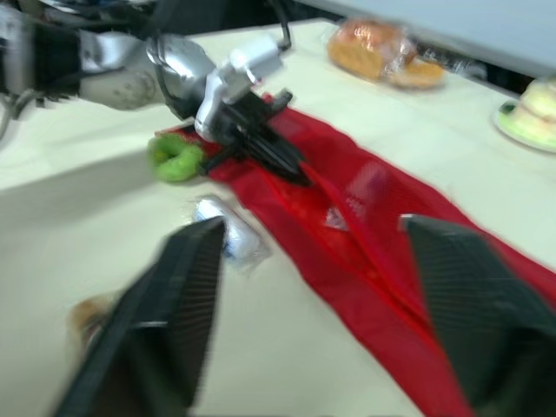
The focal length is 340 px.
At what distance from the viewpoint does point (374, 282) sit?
0.274 m

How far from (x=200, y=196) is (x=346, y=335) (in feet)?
0.644

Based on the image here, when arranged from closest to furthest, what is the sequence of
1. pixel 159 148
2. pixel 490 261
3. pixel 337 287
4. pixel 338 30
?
pixel 490 261 → pixel 337 287 → pixel 159 148 → pixel 338 30

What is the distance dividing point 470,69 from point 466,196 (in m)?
0.392

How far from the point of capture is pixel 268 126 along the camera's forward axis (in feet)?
1.106

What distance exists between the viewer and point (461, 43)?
0.784 meters

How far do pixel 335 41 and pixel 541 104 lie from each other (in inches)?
13.93

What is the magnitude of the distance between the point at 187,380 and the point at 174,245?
0.095 ft

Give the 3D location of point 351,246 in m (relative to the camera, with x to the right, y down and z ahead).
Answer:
(0.063, 0.034, 0.298)

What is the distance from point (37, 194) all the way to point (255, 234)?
0.757 feet

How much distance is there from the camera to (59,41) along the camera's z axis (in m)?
0.286

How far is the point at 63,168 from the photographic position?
14.80 inches

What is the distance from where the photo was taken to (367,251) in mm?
285

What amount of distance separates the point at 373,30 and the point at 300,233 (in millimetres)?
456

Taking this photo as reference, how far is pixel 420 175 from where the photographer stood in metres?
0.395

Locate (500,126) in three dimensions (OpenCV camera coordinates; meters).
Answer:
(0.330, -0.120, 0.502)

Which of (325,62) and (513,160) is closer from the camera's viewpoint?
(513,160)

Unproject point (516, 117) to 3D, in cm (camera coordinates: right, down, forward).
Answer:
(34.7, -13.0, 49.3)

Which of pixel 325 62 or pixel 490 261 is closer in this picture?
pixel 490 261

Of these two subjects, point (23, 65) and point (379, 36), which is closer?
point (23, 65)

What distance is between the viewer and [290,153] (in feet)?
1.104

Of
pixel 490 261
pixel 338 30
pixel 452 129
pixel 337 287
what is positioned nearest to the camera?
pixel 490 261

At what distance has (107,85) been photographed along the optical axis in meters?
0.313
